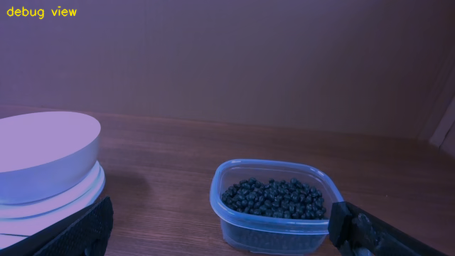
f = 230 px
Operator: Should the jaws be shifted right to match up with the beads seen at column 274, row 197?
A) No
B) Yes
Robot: B
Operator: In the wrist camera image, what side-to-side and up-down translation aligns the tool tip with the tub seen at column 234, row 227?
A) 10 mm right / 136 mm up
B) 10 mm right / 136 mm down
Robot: B
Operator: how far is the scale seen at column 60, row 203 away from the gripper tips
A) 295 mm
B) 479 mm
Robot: A
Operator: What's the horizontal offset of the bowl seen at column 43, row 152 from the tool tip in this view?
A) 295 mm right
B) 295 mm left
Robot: B
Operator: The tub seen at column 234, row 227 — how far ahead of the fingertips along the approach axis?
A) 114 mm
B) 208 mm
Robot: A
